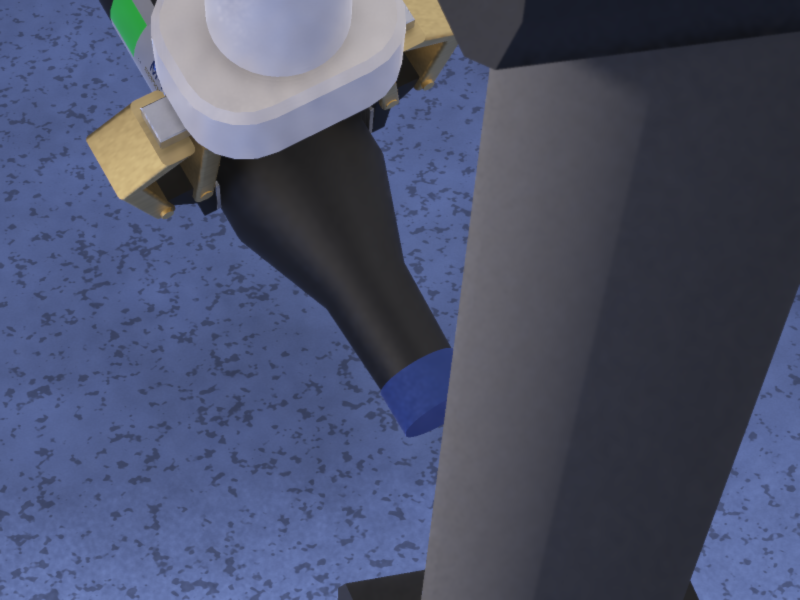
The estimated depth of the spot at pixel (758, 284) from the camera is 24.1 cm.
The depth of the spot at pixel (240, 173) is 64.2 cm.
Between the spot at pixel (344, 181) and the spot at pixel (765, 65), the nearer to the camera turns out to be the spot at pixel (765, 65).
